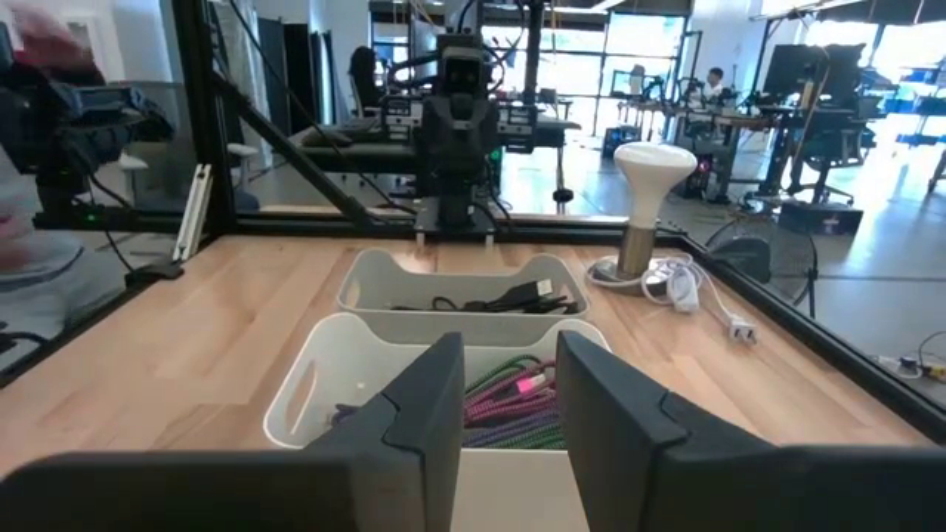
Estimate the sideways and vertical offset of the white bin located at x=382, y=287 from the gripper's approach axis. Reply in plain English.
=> You'd move 9.8 cm to the left and 12.8 cm down.
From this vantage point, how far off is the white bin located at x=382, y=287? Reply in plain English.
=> 47.4 cm from the camera.
